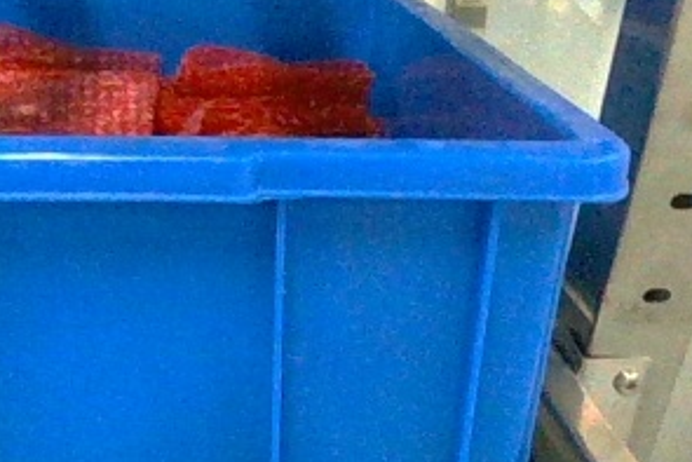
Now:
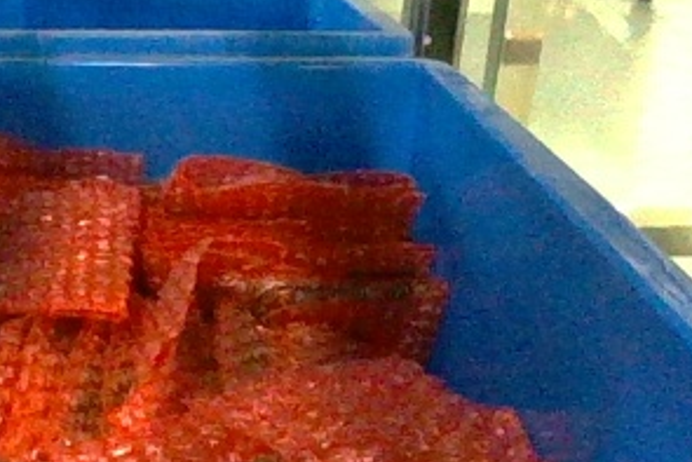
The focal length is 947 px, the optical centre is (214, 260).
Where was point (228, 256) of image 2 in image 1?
[226, 118]
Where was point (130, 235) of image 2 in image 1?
[151, 103]
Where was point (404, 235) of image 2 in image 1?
[359, 107]
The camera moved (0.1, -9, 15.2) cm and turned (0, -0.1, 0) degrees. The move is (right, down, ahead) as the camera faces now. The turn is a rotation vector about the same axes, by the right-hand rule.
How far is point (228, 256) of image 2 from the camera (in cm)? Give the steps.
Same point in image 1: (226, 118)
Lens distortion: small
With the camera's turn undone = (226, 118) rotated by (0, 0.1, 0) degrees = (228, 118)
Disparity in y = 118 - 256 = -138 px
Pixels from centre = 118 - 260 = -142 px
Depth = (focal length * move down - pixels from centre * move ahead) / disparity = (947 * (-9) - (-142) * 15.2) / (-138) = (-8523 - (-2158.4)) / (-138) = -6364.6 / (-138) = 46.1 cm
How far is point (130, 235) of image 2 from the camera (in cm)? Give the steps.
Same point in image 1: (151, 103)
Lens distortion: small
With the camera's turn undone = (151, 103) rotated by (0, 0.1, 0) degrees = (153, 103)
Disparity in y = 103 - 235 = -132 px
Pixels from centre = 103 - 260 = -157 px
Depth = (focal length * move down - pixels from centre * move ahead) / disparity = (947 * (-9) - (-157) * 15.2) / (-132) = (-8523 - (-2386.4)) / (-132) = -6136.6 / (-132) = 46.5 cm
